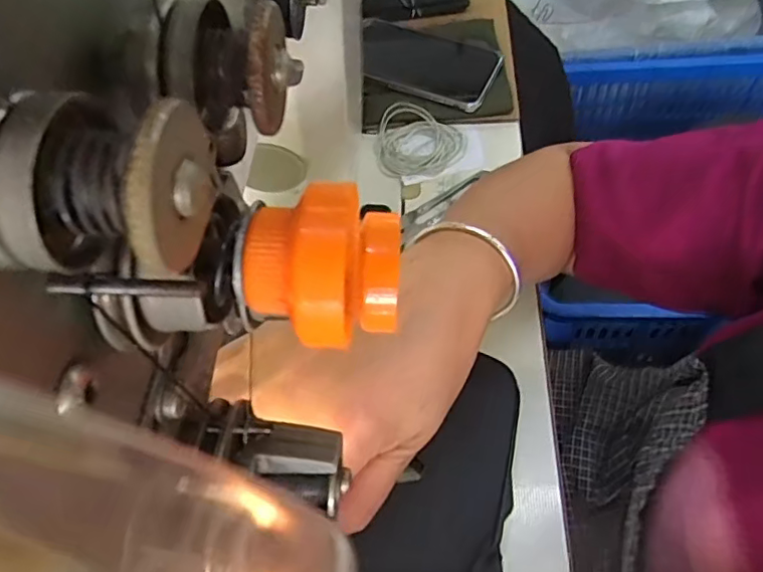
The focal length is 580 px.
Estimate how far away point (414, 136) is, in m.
0.544
